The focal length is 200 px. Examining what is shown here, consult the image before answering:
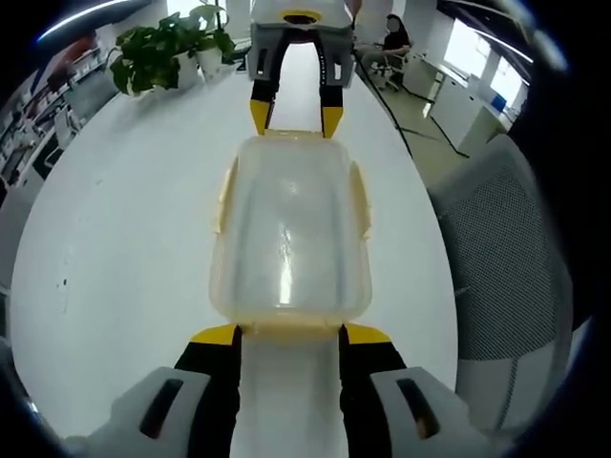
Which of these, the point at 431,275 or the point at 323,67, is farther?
the point at 431,275

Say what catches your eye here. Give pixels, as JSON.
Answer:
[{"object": "clear food container", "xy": [289, 234]}, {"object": "white table", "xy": [115, 229]}]

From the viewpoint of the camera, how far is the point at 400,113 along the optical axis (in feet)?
6.597

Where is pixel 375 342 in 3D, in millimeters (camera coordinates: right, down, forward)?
(36, 53, 82)

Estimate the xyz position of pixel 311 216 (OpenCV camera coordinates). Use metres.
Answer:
(0.010, -0.013, 0.179)

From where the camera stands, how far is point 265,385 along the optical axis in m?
0.147

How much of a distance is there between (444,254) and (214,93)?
1.976 ft

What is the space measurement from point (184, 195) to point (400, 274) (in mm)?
294

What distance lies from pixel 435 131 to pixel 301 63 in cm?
230.8

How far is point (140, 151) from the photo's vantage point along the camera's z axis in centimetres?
29.6

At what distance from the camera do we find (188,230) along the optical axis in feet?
0.720

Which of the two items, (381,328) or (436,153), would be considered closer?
(381,328)

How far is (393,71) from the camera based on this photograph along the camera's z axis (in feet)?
8.121

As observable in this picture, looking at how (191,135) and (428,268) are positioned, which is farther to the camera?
(191,135)

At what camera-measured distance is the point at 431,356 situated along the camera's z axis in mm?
160

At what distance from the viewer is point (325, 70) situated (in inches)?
5.70

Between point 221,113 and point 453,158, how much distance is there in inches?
95.04

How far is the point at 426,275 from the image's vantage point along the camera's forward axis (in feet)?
0.681
